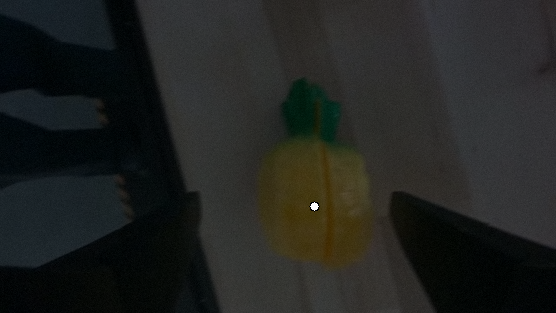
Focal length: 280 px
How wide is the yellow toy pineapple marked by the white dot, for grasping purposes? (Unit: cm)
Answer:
4.6
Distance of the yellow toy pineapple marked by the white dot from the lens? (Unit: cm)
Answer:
11.2
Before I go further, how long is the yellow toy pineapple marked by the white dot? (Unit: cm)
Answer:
8.0
